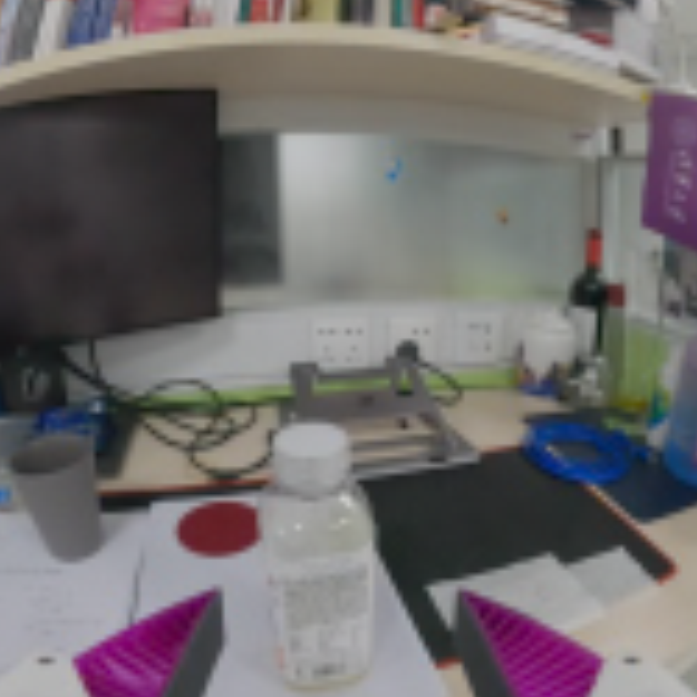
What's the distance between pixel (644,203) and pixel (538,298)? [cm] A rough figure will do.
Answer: 30 cm
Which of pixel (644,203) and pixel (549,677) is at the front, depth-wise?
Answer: pixel (549,677)
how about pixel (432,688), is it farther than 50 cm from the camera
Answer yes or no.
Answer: no
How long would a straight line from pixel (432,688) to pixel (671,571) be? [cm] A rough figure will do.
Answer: 26 cm
